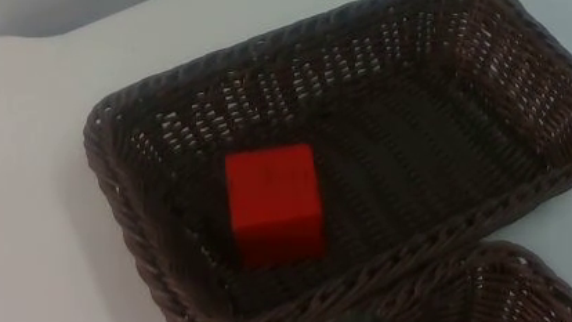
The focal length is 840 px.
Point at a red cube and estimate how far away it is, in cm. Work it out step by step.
Pixel: (271, 183)
Edges: (266, 150), (283, 262)
Span in pixels = √((283 − 266)² + (262 − 150)²) = 113 px
Physical span ≈ 6.7 cm
Distance from the camera = focal length × physical span ÷ span in pixels = 840 × 6.7 ÷ 113 = 49.8 cm
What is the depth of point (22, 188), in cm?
54.6
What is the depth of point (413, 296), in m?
0.441
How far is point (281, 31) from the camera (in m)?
0.548
